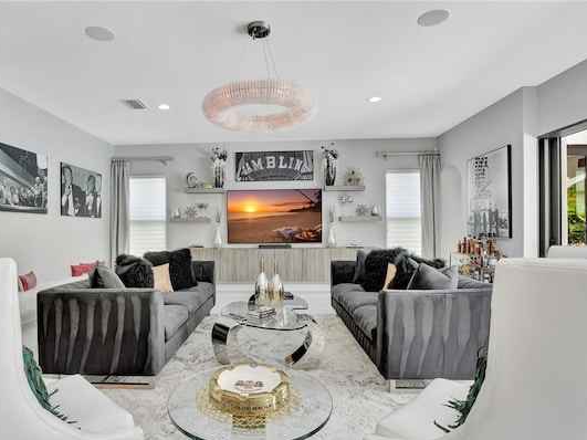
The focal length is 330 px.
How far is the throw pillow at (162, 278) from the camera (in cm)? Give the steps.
Edge pixels: (159, 265), (164, 292)
Real size ≈ 31.3 cm
Size in pixels = √((164 - 159)² + (292 - 265)²) = 27 px
Distance = focal length × real size / size in pixels = 330 × 31.3 / 27 = 382.6 cm
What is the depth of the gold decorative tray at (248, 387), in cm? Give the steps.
Edge pixels: (208, 389), (289, 389)
Real size ≈ 31.8 cm
Size in pixels = 289 - 208 = 81 px
Distance = focal length × real size / size in pixels = 330 × 31.8 / 81 = 129.6 cm
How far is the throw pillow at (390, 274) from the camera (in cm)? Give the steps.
Edge pixels: (392, 263), (387, 289)
Real size ≈ 28.7 cm
Size in pixels = √((392 - 387)² + (289 - 263)²) = 26 px
Distance = focal length × real size / size in pixels = 330 × 28.7 / 26 = 364.3 cm
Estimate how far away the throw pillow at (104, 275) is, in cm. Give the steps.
Edge pixels: (89, 285), (125, 286)
Real size ≈ 27.1 cm
Size in pixels = √((125 - 89)² + (286 - 285)²) = 36 px
Distance = focal length × real size / size in pixels = 330 × 27.1 / 36 = 248.4 cm
